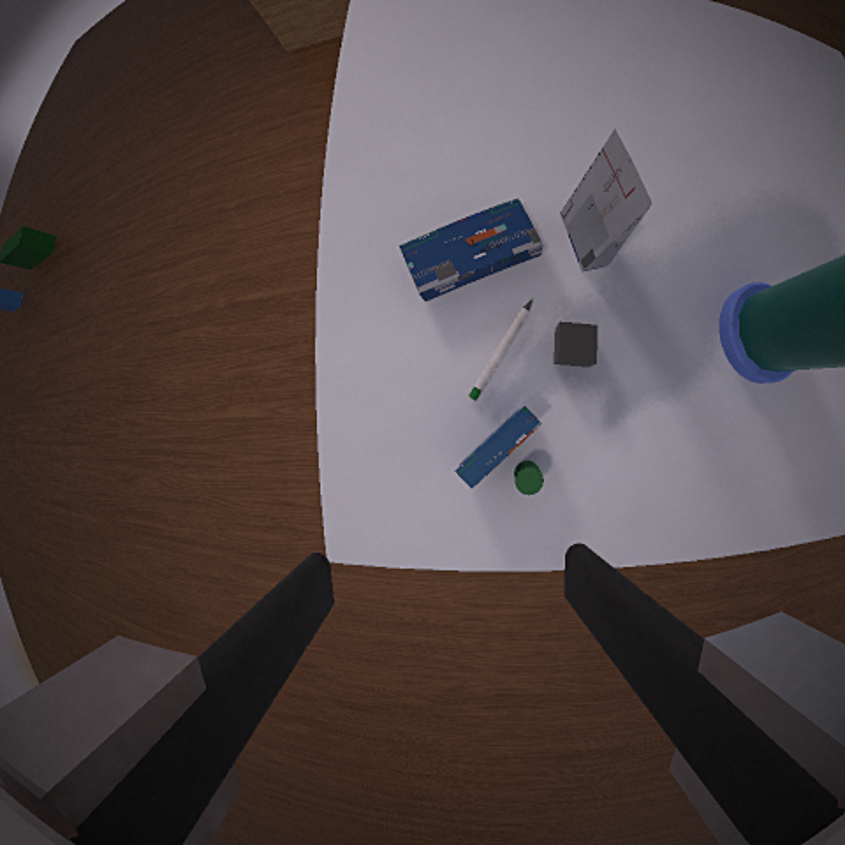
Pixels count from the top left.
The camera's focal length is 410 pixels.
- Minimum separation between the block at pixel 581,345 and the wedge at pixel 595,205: 5 cm
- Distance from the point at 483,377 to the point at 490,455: 7 cm
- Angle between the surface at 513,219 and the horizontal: 0°
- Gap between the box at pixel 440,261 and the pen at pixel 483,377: 3 cm
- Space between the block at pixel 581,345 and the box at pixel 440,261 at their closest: 6 cm
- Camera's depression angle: 78°
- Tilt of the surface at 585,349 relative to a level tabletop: 0°
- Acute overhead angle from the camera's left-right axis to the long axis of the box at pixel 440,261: 22°
